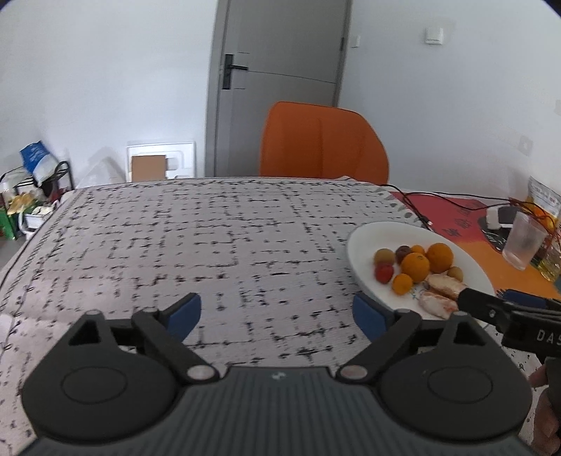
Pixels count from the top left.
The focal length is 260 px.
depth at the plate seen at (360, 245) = 31.1cm
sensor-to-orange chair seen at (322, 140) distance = 82.7cm
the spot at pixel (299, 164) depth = 77.5cm
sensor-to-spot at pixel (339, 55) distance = 146.3cm
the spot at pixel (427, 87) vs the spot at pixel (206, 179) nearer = The spot at pixel (206, 179)
